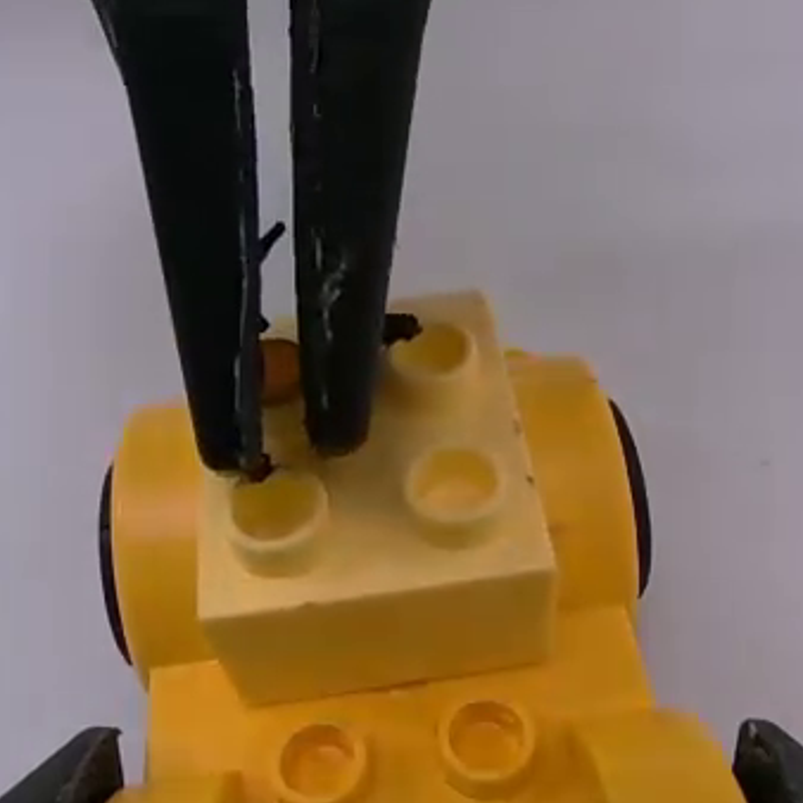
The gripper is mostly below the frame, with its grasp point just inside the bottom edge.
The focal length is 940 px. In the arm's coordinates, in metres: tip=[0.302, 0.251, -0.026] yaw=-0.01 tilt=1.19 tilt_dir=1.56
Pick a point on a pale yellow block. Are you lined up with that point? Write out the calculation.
Pale yellow block: pixel (381, 630)
Where the gripper would land if lowered vertically: (437, 780)
Gap right in the image ~ -0.005 m
Gap up in the image ~ 0.006 m
Image right, in the arm's axes = (cos(yaw), sin(yaw)) = (cos(-0.01), sin(-0.01)) = (1.000, -0.010)
Image up, in the arm's axes = (-sin(yaw), cos(yaw)) = (0.010, 1.000)
Move = gap right * image right + gap up * image up = -0.005 * (1.000, -0.010) + 0.006 * (0.010, 1.000) = (-0.005, 0.006) m
Target = tip + move = (0.302, 0.251) + (-0.005, 0.006) = (0.297, 0.257) m
Length of the move = sqrt((-0.005)**2 + 0.006**2) = 0.008 m
Lined up (within 0.02 m)? 0.008 < 0.02, so yes
